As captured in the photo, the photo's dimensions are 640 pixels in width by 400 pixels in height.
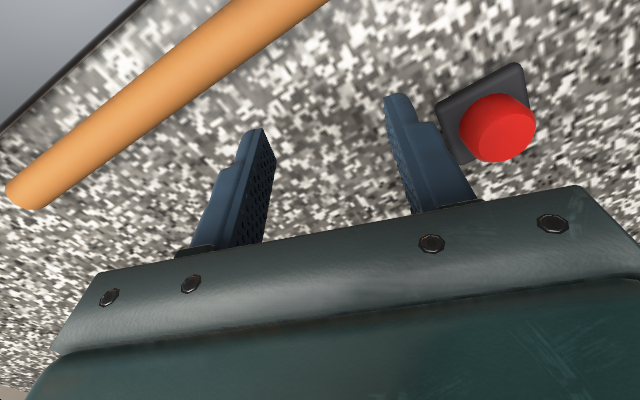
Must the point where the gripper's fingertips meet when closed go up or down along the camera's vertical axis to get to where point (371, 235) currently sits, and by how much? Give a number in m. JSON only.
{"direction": "down", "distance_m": 0.040}

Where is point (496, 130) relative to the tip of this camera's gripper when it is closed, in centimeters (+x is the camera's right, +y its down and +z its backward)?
(9.3, -0.5, -2.2)

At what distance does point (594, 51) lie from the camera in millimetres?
178

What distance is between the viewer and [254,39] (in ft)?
0.48

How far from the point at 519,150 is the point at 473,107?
0.118ft

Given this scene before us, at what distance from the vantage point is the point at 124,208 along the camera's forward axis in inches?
9.14

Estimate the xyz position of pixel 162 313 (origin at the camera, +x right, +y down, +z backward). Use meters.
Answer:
(-0.032, 0.023, -0.064)

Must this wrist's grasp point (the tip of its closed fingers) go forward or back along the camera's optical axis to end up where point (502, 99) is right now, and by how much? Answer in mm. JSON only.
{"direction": "forward", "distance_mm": 24}

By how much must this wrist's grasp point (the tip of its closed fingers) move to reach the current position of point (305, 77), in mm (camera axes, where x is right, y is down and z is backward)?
(-11, -37, -30)

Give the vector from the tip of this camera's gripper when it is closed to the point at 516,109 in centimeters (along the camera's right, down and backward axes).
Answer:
(10.1, -1.5, -1.7)

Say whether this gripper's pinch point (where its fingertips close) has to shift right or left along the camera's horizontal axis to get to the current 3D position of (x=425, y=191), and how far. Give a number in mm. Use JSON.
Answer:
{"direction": "right", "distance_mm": 27}

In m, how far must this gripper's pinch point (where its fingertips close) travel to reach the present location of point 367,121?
0.06

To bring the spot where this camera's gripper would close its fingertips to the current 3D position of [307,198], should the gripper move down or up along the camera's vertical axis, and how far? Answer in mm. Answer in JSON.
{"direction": "down", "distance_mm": 32}

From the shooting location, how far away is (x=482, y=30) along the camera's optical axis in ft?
0.55

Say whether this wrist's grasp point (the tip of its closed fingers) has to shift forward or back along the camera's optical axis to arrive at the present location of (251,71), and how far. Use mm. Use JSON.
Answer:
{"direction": "forward", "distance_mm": 26}

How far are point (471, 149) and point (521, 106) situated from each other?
3.2 centimetres

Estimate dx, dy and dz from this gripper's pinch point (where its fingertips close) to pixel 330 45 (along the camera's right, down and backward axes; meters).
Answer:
(0.003, -0.050, -0.020)

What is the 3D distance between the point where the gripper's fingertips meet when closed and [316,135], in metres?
0.05

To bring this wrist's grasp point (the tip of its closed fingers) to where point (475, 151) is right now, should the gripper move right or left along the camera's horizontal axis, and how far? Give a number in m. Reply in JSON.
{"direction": "right", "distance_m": 0.087}

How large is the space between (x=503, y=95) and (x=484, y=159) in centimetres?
3.6
